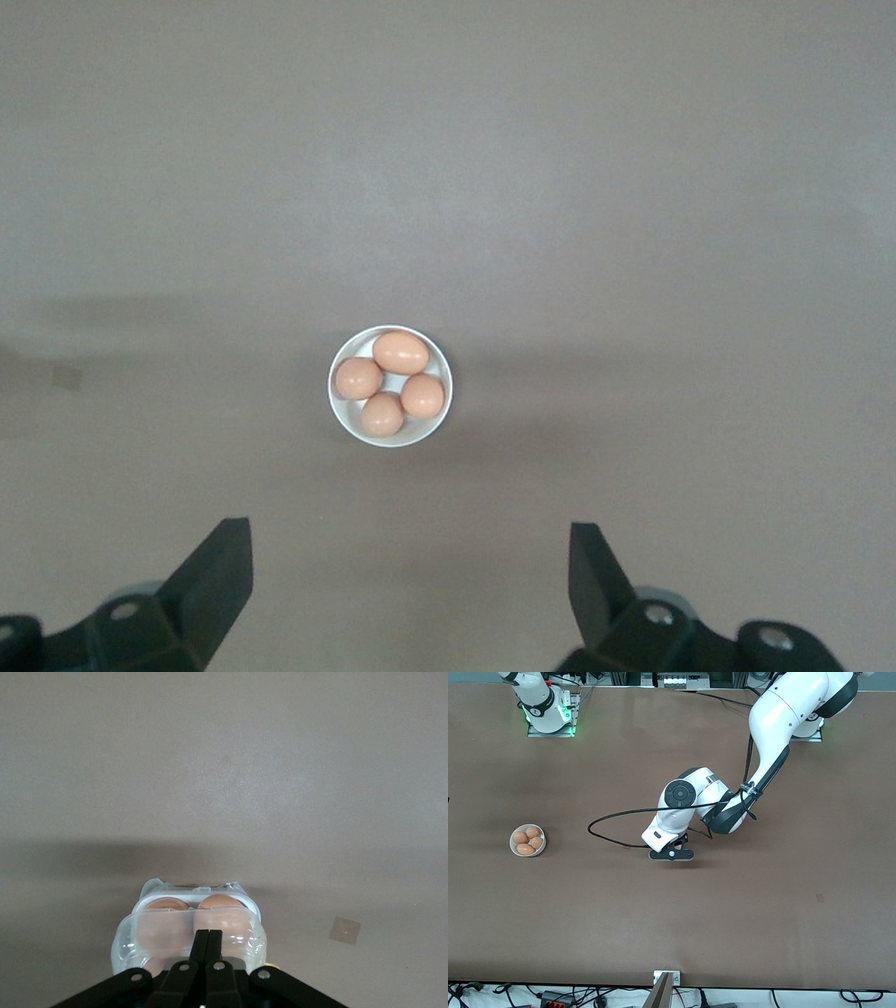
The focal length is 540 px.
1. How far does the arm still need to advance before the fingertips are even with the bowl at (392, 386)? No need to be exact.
Roughly 39 centimetres.
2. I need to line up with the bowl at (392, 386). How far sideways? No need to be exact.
5 centimetres left, approximately.
